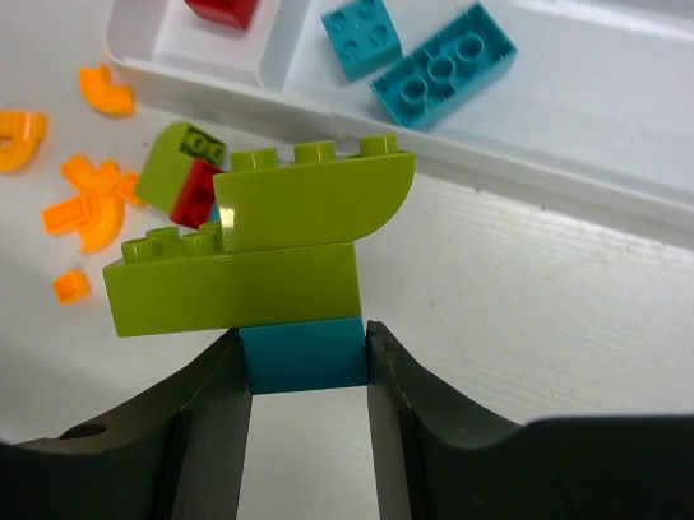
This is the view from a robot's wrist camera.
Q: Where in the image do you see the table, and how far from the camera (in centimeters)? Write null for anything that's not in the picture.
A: x=555, y=303, 25.3 cm
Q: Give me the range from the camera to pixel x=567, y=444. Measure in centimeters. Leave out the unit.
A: 3.3
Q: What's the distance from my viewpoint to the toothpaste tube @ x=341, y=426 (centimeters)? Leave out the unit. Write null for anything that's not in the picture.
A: null
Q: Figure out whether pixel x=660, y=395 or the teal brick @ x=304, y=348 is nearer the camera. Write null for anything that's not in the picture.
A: teal brick @ x=304, y=348
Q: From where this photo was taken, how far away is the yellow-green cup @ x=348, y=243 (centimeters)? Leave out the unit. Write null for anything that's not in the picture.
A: null
